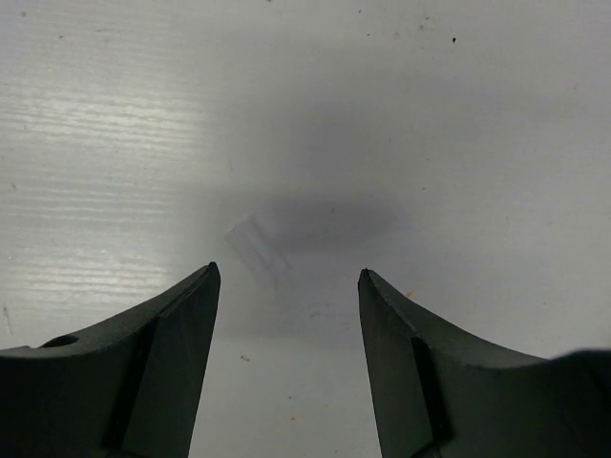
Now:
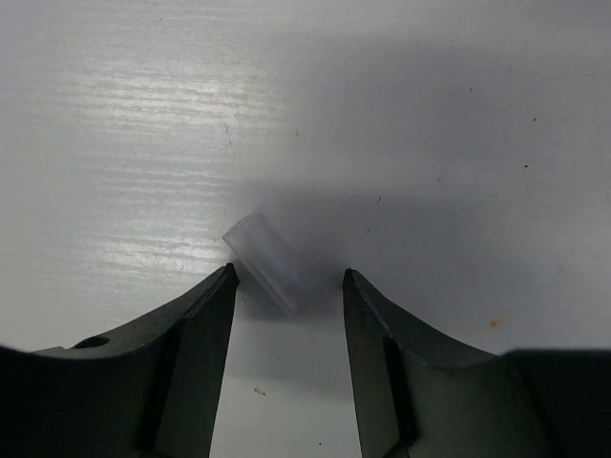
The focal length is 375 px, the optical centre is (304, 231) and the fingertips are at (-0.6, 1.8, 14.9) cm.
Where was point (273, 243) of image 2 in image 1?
[262, 242]
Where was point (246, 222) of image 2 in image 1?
[242, 227]
